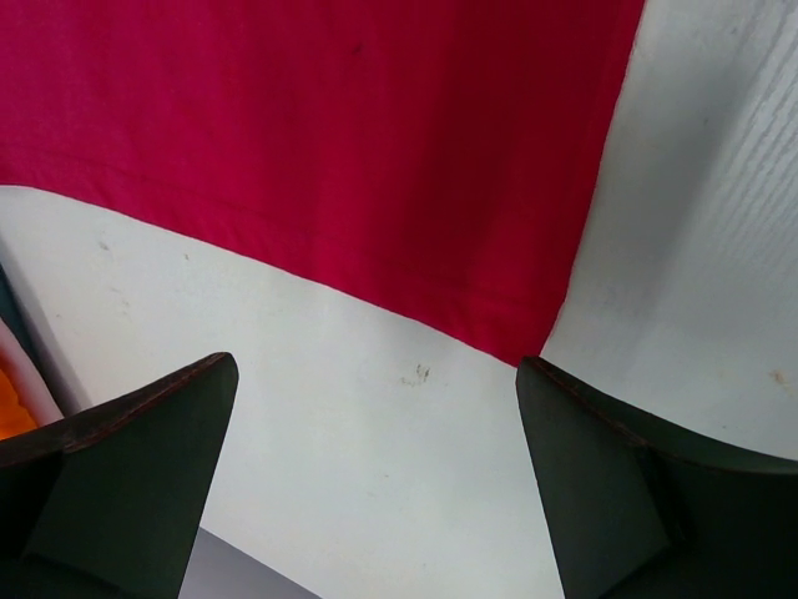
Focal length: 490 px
- If this photo were printed mirror-reversed across a two-page spread, which page would the orange t-shirt at pixel (20, 417) be on, right or left?
- Right
- The orange t-shirt at pixel (20, 417) sits toward which compass direction, west or east, if this photo was taken with the camera level and looking north?
- West
